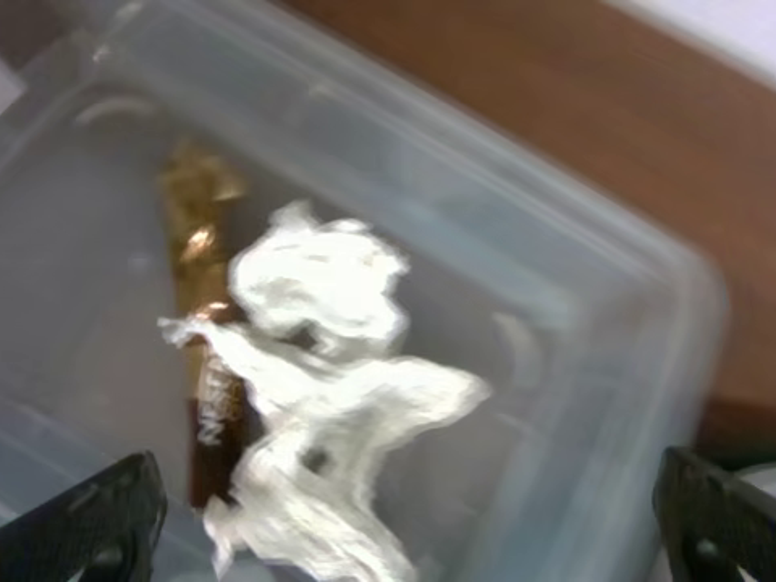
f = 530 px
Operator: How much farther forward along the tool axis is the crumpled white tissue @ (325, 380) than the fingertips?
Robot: Roughly 4.6 inches ahead of the tips.
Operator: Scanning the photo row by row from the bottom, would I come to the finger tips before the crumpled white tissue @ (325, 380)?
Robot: Yes.
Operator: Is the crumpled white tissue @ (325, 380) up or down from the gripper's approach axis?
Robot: It's down in the gripper's frame.
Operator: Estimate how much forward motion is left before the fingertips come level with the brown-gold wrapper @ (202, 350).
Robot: 4.6 inches forward.
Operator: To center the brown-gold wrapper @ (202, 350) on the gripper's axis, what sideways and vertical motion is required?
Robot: You'd move 3.5 inches to the left and 1.8 inches down.
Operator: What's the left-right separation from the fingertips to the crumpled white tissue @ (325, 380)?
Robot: 1.5 inches to the left or so.
